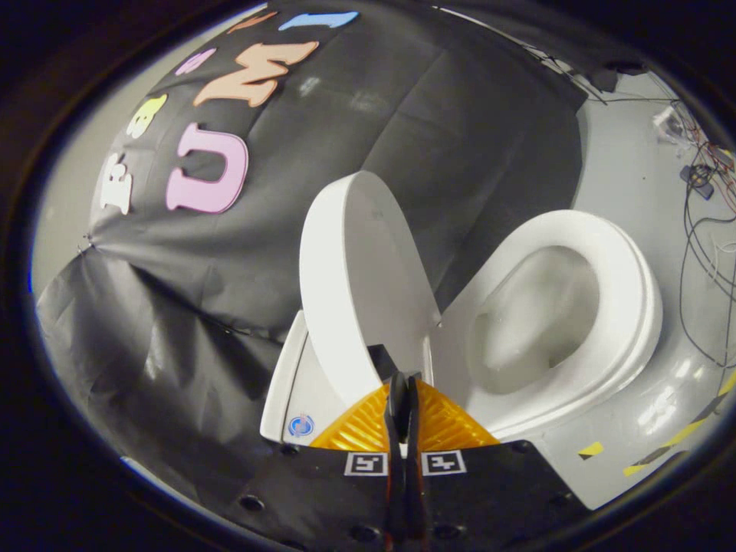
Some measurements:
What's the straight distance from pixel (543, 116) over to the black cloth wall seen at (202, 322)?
About 136.9 centimeters apart.
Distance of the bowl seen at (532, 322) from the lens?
Its depth is about 36.7 centimeters.
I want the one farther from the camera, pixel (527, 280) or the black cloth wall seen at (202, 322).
The farther one is the black cloth wall seen at (202, 322).
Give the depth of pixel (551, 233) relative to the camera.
28.3 centimeters from the camera.
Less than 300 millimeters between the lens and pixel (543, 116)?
No
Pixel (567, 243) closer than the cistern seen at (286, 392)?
Yes
